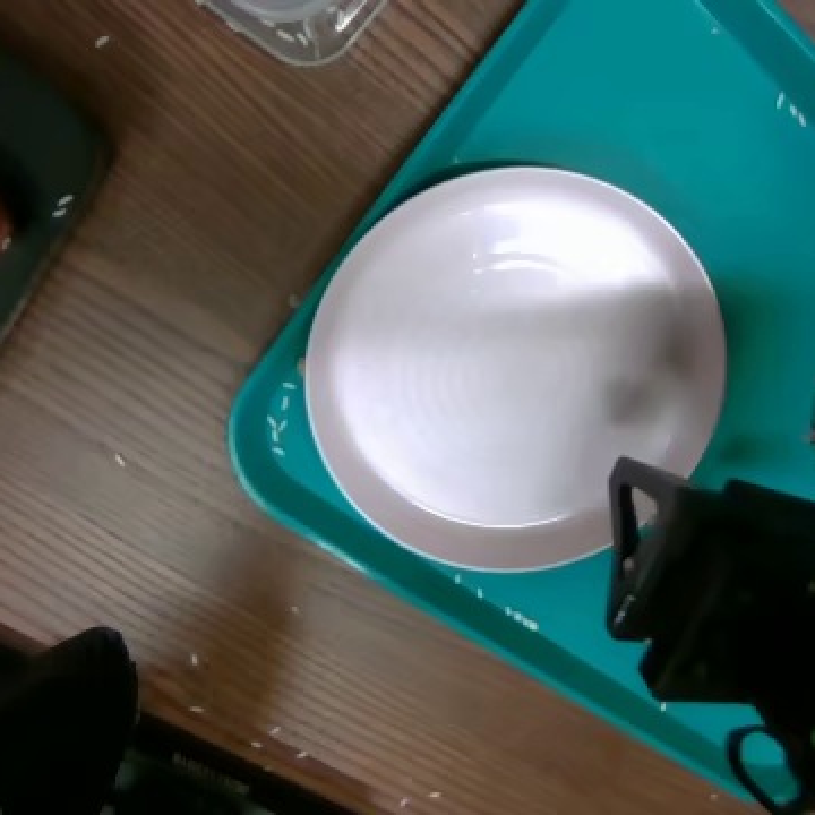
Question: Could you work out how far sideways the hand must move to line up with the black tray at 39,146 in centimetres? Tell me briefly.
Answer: From here, 17.3 cm to the left.

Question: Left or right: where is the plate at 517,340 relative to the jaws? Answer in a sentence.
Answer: That's right.

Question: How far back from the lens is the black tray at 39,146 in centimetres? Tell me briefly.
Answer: 28.2 cm or so.

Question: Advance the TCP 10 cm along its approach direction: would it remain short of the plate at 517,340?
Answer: yes

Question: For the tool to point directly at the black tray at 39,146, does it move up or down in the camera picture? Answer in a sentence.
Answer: Camera frame says up.

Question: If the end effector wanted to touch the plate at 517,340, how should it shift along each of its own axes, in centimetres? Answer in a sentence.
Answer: You'd move 1.3 cm to the right, 4.7 cm down and 24.4 cm forward.

